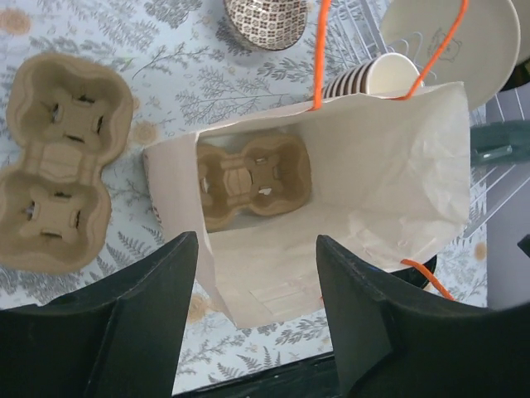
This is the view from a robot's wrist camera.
To back away from the brown cardboard cup carrier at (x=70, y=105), should the gripper move toward the left or right side of the image?
(A) right
(B) left
A
Suppose I mirror this picture across its vertical axis. Would the brown cardboard cup carrier then appear on the right or left?
(A) right
(B) left
A
